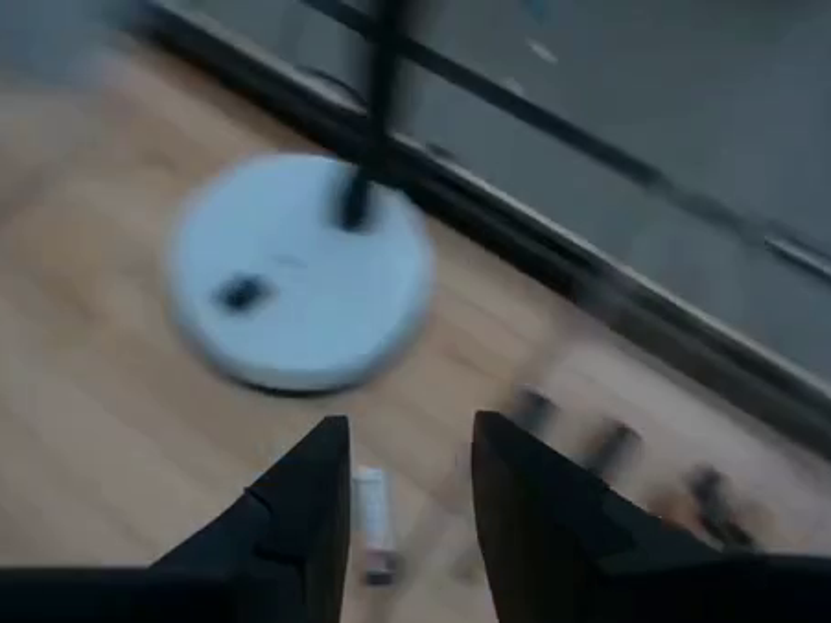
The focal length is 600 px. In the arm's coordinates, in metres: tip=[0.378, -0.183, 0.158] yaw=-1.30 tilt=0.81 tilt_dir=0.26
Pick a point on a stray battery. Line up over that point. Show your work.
Stray battery: pixel (374, 520)
Spot straight below the gripper: (360, 543)
Gap right in the image ≈ 0.006 m
Gap up in the image ≈ 0.010 m
Image right, in the arm's axes = (cos(yaw), sin(yaw)) = (cos(-1.30), sin(-1.30)) = (0.267, -0.964)
Image up, in the arm's axes = (-sin(yaw), cos(yaw)) = (0.964, 0.267)
Move = gap right × image right + gap up × image up = 0.006 × (0.267, -0.964) + 0.010 × (0.964, 0.267) = (0.011, -0.003) m
Goal = tip + move = (0.378, -0.183) + (0.011, -0.003) = (0.389, -0.186) m
Distance to move = √(0.011² + (-0.003)²) = 0.011 m
Lined up already (within 0.02 m)? 0.011 < 0.02, so yes
